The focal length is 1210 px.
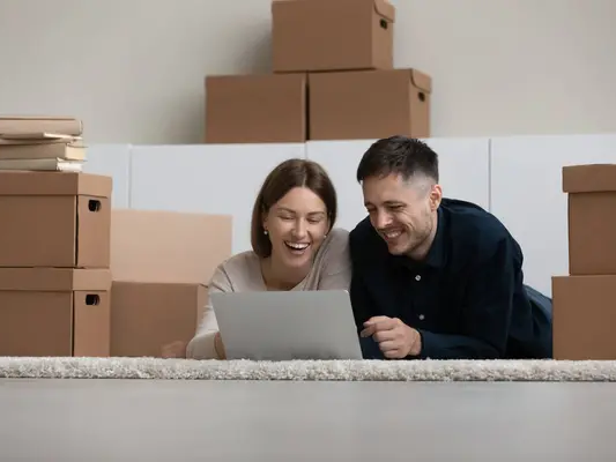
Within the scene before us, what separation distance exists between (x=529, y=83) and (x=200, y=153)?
1129mm

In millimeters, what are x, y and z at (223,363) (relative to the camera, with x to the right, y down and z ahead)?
(-152, 239, 2185)

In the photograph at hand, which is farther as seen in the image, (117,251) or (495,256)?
(117,251)

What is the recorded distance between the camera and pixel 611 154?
357cm

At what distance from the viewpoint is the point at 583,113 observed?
4023mm

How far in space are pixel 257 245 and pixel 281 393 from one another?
1.25 m

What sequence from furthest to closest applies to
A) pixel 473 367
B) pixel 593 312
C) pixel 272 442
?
pixel 593 312, pixel 473 367, pixel 272 442

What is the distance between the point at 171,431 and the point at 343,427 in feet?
0.54

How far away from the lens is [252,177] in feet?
12.6

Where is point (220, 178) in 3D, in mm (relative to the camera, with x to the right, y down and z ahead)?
(-282, -169, 3886)

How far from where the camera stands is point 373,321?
2.50 m

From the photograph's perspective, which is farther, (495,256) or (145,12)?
(145,12)

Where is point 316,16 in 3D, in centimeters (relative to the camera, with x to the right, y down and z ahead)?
(3, -68, 383)

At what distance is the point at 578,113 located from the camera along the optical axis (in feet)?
13.2

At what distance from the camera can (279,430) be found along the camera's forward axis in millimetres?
1136

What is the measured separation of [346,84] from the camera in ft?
12.5

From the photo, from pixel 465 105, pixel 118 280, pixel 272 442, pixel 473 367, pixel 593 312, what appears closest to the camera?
pixel 272 442

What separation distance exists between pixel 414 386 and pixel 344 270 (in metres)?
0.96

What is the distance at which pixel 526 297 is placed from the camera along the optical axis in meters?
2.85

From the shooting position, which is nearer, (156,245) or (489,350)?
(489,350)

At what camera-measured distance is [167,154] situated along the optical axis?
3.92 meters

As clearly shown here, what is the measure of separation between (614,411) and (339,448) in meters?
0.48

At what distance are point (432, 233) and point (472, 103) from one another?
140 centimetres
